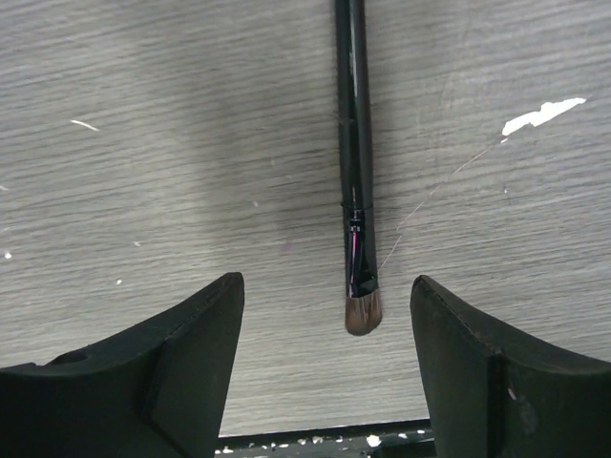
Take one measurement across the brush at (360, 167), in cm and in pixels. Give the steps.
True span ≈ 1.2 cm
Endpoints: (341, 168), (372, 167)
Span in pixels = √((372 - 341)² + (168 - 167)²) = 31 px
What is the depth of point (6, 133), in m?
0.158
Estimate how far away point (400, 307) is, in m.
0.187
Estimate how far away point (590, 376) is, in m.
0.046
